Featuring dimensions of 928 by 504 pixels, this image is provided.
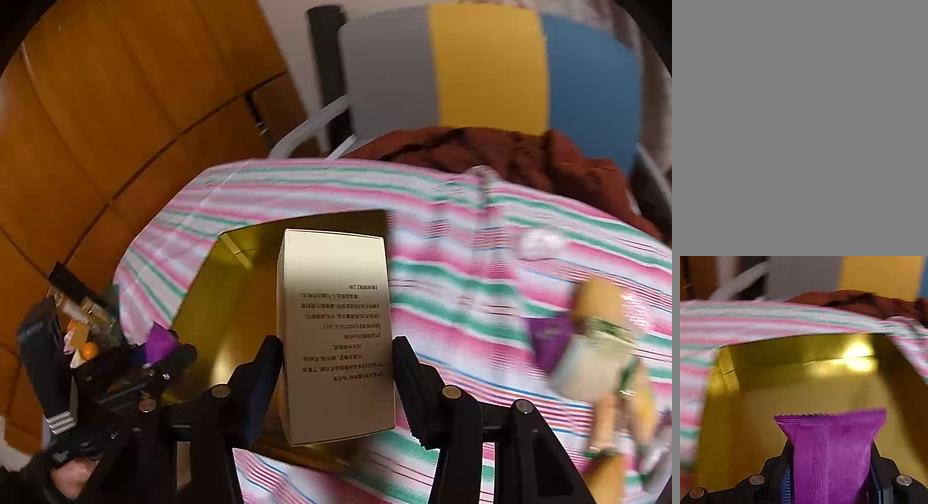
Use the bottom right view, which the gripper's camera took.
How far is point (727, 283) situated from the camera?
0.70 m

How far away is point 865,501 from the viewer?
0.08m

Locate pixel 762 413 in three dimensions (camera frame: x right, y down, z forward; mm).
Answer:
(-55, 43, 263)

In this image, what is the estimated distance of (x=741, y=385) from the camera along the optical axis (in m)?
0.30

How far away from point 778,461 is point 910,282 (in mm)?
1008

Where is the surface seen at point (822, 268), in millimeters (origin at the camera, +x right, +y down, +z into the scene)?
(75, -532, 871)

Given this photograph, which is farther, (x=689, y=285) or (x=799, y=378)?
(x=689, y=285)

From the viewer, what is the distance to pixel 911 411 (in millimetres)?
257

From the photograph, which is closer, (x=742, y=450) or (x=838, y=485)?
(x=838, y=485)

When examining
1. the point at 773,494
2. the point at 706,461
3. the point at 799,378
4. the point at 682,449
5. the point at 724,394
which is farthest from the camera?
the point at 799,378

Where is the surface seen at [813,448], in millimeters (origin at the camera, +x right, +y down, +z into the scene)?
(4, 31, 90)

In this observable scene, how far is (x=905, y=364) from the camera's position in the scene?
269mm

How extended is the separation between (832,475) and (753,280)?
2.992ft

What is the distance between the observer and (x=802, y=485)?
0.08m

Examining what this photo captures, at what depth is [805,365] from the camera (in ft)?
1.08

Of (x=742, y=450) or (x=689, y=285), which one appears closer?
(x=742, y=450)

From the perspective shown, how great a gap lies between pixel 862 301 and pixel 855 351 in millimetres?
428

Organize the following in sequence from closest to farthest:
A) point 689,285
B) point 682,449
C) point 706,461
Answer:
point 706,461, point 682,449, point 689,285

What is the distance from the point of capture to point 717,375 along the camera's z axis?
26.4 cm

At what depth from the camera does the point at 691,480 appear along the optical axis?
0.626 ft

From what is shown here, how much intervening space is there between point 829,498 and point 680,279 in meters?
1.25

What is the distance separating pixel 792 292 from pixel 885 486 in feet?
3.37

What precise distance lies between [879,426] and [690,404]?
275mm
